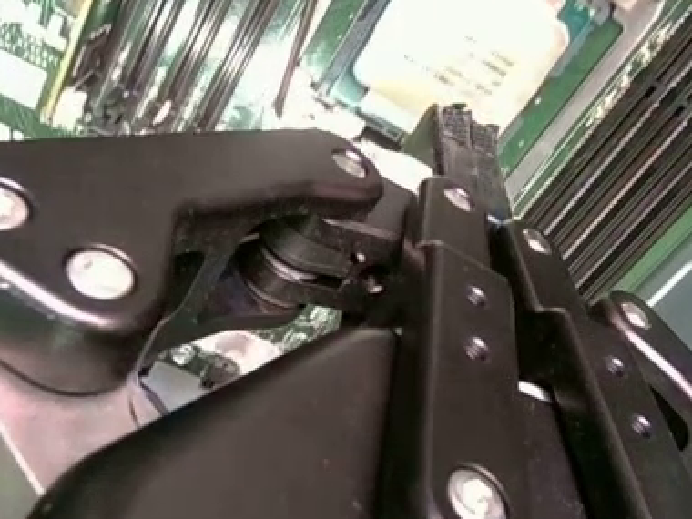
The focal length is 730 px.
Query: Give the depth of pixel <357, 346> relative to the camera. A rough figure will do.
Result: 3 inches
Query: Tell me the distance from the viewpoint to pixel <386, 490>. A rough figure will do.
Result: 3 inches
Query: i need the depth for pixel <173, 432>
A rough figure will do.
Result: 3 inches
Query: which one closer to camera, pixel <317, 275> or pixel <20, 135>?
Result: pixel <317, 275>
Query: Taking depth into account, what's the distance between pixel <357, 346> and pixel <173, 432>? A rough figure will do.
Result: 1 inch
Query: Give the depth of pixel <204, 314> relative to the camera. A rough figure will do.
Result: 4 inches
Query: 1.8 inches — is pixel <354, 348> closer than that to the camera? (Y/N)
Result: N
